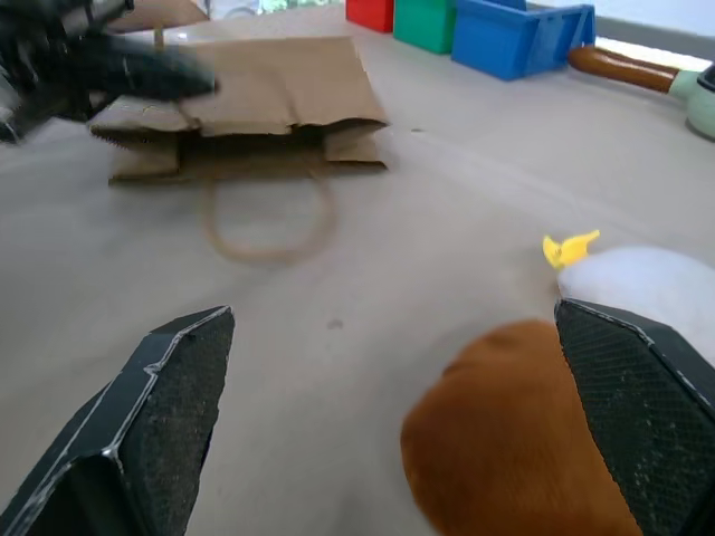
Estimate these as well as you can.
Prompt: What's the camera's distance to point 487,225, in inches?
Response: Around 10.7 inches.

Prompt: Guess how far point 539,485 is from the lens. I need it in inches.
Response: It's 5.0 inches away.

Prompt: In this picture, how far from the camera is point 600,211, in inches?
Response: Estimated at 11.1 inches.

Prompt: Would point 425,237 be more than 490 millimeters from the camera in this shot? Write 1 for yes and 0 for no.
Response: 0

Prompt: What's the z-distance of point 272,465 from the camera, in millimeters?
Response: That's 160 millimeters.

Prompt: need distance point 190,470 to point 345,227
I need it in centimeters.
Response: Close to 20.2 centimeters.

